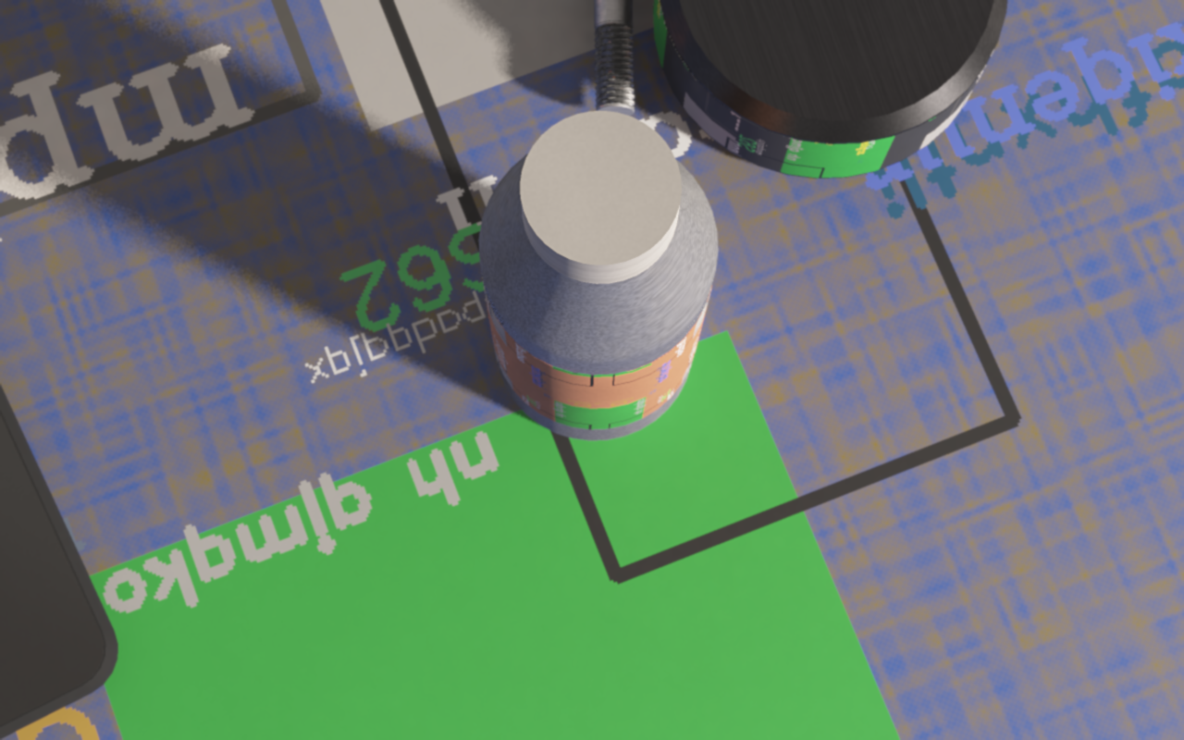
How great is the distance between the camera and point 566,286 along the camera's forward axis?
0.380 m

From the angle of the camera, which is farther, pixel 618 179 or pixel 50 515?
pixel 50 515

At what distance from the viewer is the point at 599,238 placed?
1.189 feet

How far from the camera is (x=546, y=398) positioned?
1.458ft

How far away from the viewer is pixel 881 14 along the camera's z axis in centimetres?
46.8

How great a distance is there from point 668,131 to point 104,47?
146 millimetres

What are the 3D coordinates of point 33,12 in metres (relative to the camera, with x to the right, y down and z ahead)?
(-0.143, -0.092, 0.504)

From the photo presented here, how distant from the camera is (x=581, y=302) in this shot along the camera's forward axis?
382mm

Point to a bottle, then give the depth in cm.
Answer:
(597,276), 36.9 cm

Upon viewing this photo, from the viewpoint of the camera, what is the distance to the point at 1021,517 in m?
0.477

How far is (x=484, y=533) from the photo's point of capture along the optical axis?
0.475 metres

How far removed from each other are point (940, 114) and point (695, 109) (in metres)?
0.060

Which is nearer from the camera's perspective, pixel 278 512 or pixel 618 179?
pixel 618 179

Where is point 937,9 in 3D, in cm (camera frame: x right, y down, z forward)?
(8.2, -8.6, 46.9)

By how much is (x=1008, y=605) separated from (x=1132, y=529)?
0.118 ft

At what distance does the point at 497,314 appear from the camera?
15.98 inches

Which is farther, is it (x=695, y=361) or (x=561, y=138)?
(x=695, y=361)

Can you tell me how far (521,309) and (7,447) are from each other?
0.496 ft
